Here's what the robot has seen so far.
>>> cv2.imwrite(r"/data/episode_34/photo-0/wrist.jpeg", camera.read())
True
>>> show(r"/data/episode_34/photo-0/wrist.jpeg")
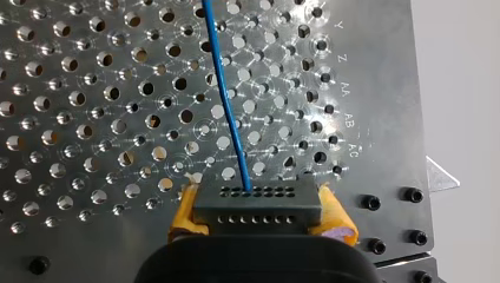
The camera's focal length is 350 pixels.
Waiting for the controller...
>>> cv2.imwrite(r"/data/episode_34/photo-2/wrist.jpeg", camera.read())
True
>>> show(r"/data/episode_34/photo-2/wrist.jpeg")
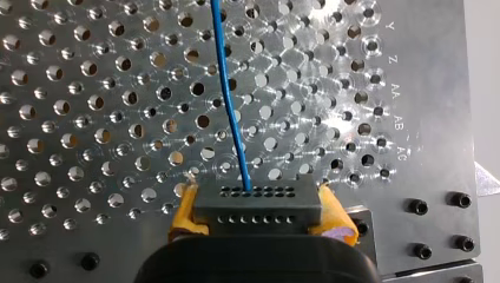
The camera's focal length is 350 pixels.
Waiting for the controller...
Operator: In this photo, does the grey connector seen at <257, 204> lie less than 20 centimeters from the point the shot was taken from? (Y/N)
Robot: Y.
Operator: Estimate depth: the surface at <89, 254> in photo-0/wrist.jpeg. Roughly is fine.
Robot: 22 centimeters.
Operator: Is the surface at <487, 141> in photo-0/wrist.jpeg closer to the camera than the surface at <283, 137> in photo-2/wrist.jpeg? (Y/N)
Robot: N.
